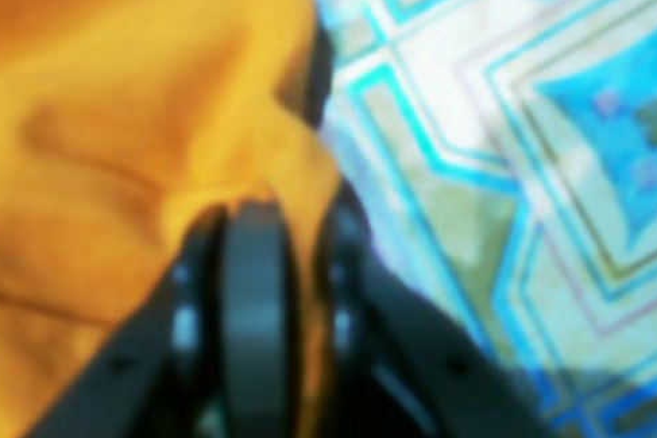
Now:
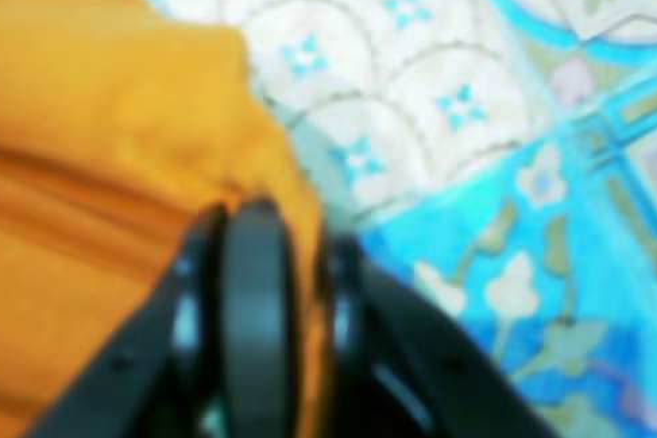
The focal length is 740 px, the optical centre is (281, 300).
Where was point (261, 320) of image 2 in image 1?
moved
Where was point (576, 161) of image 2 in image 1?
out of view
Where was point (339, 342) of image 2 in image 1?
on the gripper
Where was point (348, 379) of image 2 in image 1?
on the gripper
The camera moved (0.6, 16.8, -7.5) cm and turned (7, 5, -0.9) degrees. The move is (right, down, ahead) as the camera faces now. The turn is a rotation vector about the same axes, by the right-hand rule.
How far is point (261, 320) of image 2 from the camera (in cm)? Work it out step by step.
Match in image 1: it moved, so can't triangulate
Depth ~ 9.2 cm
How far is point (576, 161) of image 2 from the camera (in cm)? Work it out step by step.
Match in image 1: out of view, so can't triangulate
Depth ~ 17.9 cm
